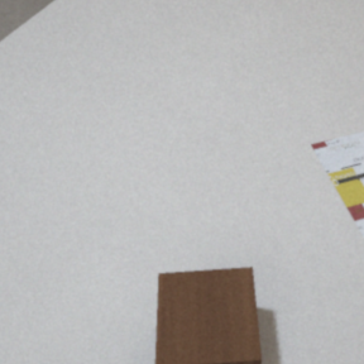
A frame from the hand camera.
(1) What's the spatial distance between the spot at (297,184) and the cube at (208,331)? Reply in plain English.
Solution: The real-world distance between the spot at (297,184) and the cube at (208,331) is approximately 139 millimeters.
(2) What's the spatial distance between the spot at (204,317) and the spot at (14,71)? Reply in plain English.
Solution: The real-world distance between the spot at (204,317) and the spot at (14,71) is approximately 284 millimeters.
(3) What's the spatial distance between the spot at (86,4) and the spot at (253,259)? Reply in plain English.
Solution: The real-world distance between the spot at (86,4) and the spot at (253,259) is approximately 310 millimeters.
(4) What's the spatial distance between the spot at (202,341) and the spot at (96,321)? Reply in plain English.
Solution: The real-world distance between the spot at (202,341) and the spot at (96,321) is approximately 81 millimeters.
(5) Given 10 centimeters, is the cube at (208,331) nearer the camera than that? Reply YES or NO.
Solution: NO.
